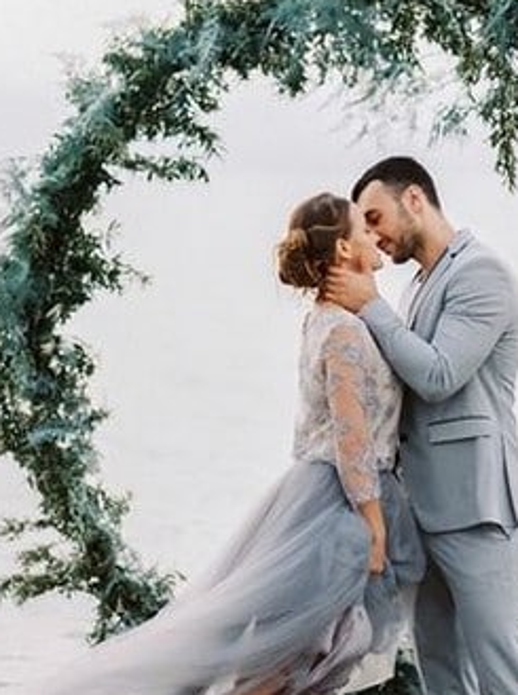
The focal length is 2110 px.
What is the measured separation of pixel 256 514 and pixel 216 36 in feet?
6.45

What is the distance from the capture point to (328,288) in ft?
24.7

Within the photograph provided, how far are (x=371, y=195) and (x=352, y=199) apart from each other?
0.35 feet

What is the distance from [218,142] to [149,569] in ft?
6.29

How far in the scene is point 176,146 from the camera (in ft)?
28.4

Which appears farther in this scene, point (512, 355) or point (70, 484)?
point (70, 484)

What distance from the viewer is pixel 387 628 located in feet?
25.8

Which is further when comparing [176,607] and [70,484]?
[70,484]

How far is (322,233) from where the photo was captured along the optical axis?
24.6ft

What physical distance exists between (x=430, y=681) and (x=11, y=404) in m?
2.13

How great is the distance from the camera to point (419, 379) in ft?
24.3

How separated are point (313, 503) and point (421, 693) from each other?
1.74 meters

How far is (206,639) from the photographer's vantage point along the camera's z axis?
7460 millimetres

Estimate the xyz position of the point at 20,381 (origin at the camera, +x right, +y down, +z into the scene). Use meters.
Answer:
(-0.98, 0.14, 8.85)

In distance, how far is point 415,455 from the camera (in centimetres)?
767

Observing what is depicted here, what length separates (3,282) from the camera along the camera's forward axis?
28.8 ft

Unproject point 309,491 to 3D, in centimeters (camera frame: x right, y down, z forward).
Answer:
(18, 51, 762)

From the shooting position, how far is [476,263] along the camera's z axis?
24.5 feet

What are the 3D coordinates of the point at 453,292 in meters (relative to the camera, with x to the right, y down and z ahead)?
(0.69, -0.19, 7.50)

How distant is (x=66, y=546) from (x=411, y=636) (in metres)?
1.64
